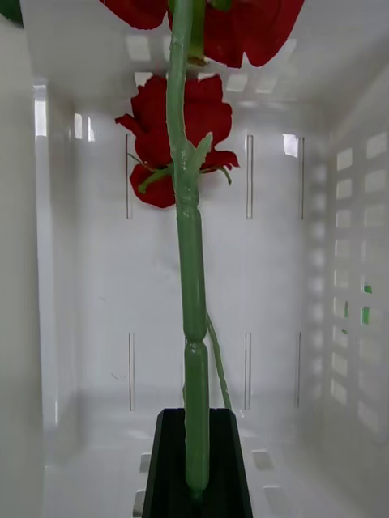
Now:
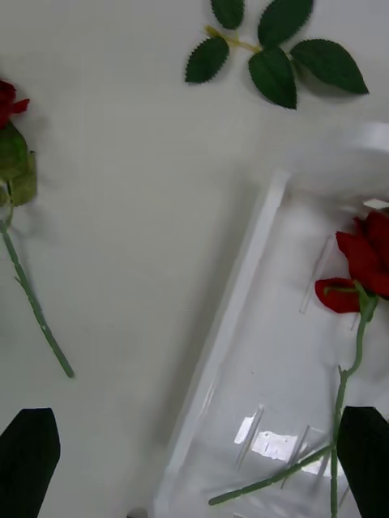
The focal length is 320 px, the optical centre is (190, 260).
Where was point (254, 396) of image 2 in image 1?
[118, 322]
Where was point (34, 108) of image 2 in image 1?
out of view
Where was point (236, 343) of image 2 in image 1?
[78, 274]
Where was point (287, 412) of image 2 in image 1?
[156, 327]
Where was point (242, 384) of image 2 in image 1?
[101, 315]
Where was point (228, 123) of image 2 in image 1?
out of view
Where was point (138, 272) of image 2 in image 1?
out of view
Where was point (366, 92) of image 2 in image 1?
out of view
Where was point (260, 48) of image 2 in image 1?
out of view
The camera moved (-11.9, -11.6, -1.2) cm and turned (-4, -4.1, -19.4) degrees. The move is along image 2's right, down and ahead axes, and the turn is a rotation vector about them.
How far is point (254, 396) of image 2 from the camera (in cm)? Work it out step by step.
In image 1: (118, 322)
Lens distortion: small
Without the rotation = (118, 322) rotated by (4, 4.1, 19.4) degrees = (129, 276)
Disparity in x = 129 - 254 = -125 px
Pixels from centre = 129 - 190 = -61 px
Depth = (focal length * move right - pixels from centre * move ahead) / disparity = (320 * (-11.9) - (-61) * (-1.2)) / (-125) = (-3808 - 73.2) / (-125) = -3881.2 / (-125) = 31.0 cm
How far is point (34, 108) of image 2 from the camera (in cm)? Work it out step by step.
In image 1: out of view, so can't triangulate
Estimated depth: about 29.7 cm
